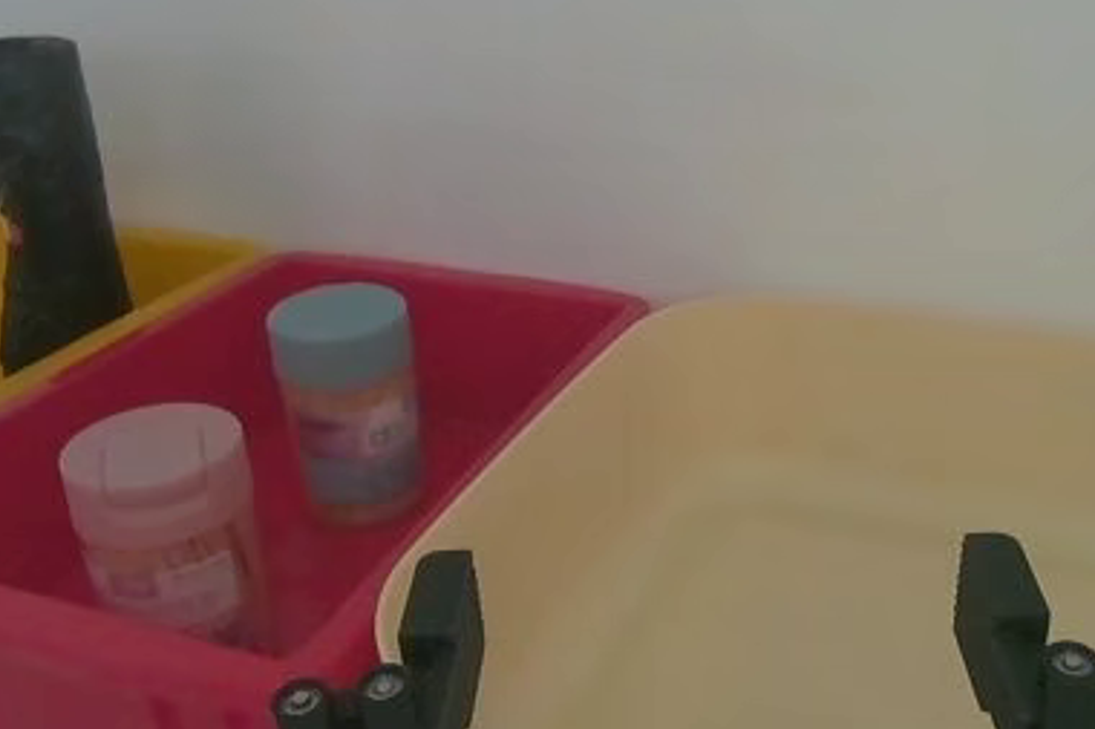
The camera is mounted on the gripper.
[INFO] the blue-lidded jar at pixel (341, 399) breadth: 47 mm
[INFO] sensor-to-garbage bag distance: 450 mm
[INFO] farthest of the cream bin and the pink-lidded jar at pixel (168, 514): The cream bin
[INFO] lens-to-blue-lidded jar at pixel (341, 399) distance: 398 mm
